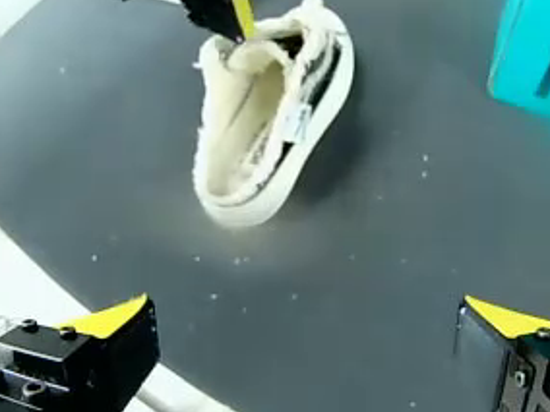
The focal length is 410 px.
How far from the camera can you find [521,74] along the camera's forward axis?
345 millimetres

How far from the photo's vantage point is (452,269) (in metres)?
0.31

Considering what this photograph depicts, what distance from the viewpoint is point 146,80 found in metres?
0.46

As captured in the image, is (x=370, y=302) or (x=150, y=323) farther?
(x=370, y=302)

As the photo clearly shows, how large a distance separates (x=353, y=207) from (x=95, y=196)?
25.2 centimetres

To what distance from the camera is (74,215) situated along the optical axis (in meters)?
0.38

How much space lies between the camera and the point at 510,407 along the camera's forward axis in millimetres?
77

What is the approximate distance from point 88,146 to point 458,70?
0.43 m

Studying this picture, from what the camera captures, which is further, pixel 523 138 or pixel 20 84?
pixel 20 84

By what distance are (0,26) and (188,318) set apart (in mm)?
1233

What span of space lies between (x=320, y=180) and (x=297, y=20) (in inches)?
5.96

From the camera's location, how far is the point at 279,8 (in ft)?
1.64

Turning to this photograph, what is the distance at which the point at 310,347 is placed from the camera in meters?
0.30

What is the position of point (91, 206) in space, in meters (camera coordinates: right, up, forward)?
(-0.184, -0.003, 0.383)

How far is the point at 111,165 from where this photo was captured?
1.325ft

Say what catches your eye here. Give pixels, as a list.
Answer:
- shoe (266, 115)

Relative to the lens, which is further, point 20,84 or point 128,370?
point 20,84

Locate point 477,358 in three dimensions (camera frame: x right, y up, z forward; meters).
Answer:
(0.056, -0.045, 0.100)
